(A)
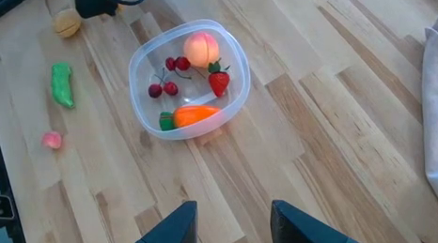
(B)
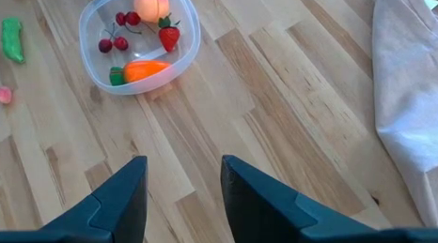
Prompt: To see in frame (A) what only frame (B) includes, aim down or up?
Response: Down

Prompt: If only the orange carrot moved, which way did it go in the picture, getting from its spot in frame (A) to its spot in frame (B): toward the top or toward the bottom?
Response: Toward the top

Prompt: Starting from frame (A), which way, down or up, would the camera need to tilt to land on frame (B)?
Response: Down

